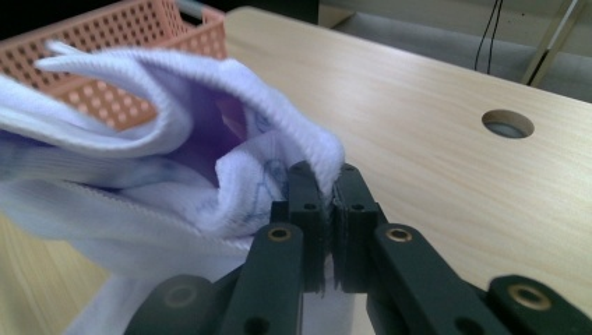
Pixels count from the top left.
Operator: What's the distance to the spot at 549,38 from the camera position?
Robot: The depth is 110.3 centimeters.
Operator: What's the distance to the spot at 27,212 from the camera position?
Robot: The depth is 13.3 centimeters.
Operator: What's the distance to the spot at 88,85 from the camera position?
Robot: The depth is 32.9 centimeters.
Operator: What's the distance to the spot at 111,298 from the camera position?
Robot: The depth is 22.7 centimeters.
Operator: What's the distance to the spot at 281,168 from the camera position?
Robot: The depth is 13.8 centimeters.
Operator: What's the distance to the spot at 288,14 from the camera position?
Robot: The depth is 121.2 centimeters.
